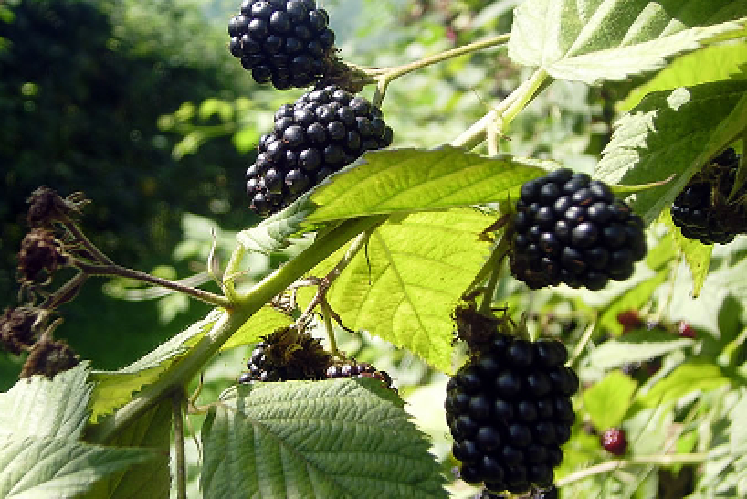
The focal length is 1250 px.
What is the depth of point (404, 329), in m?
0.27
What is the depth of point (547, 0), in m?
0.24
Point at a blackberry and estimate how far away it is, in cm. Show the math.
Location: (512, 414)
Edge pixels: (494, 490), (528, 342)
Span in pixels = √((528 - 494)² + (490 - 342)²) = 152 px
Actual span ≈ 2.5 cm
Depth = focal length · actual span / span in pixels = 1250 · 2.5 / 152 = 20.6 cm
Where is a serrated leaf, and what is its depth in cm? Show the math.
Location: (419, 183)
Edge pixels: (311, 196), (543, 170)
Span in pixels = √((543 - 311)² + (196 - 170)²) = 233 px
Actual span ≈ 3.8 cm
Depth = focal length · actual span / span in pixels = 1250 · 3.8 / 233 = 20.4 cm
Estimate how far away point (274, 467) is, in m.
0.21
